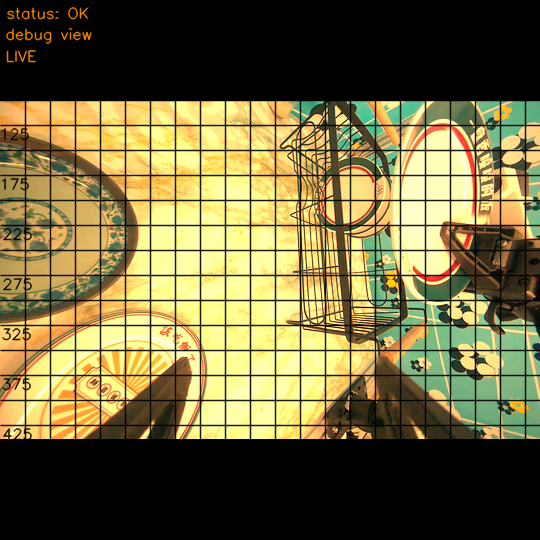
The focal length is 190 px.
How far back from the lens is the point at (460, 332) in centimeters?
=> 60.0 cm
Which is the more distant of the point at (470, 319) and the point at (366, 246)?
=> The point at (366, 246)
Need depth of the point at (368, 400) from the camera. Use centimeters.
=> 48.3 cm
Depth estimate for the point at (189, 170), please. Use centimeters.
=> 30.4 cm
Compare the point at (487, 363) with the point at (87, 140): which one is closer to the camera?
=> The point at (87, 140)
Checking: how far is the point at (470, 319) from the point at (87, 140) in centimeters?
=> 94.9 cm
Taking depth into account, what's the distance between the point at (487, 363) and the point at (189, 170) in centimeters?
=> 91.0 cm
